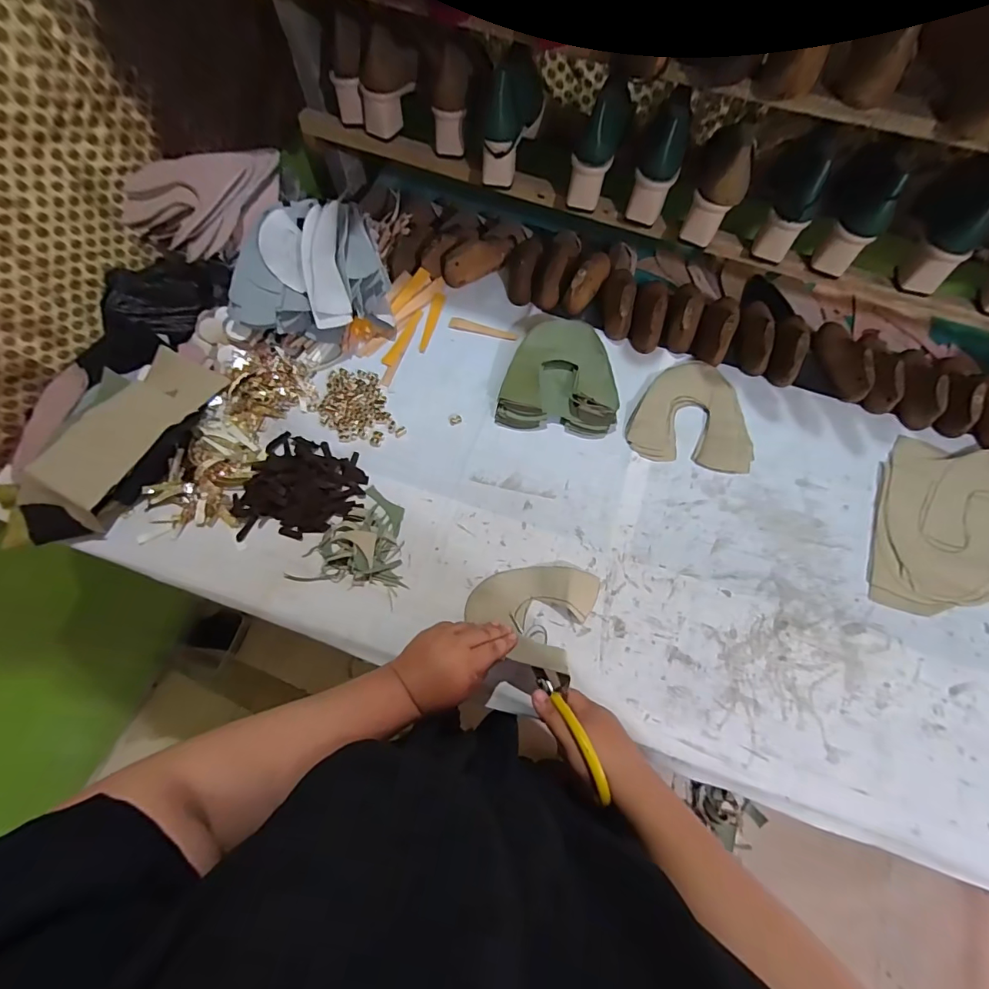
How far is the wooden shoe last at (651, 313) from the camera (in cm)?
73.4
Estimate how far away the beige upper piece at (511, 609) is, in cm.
55.3
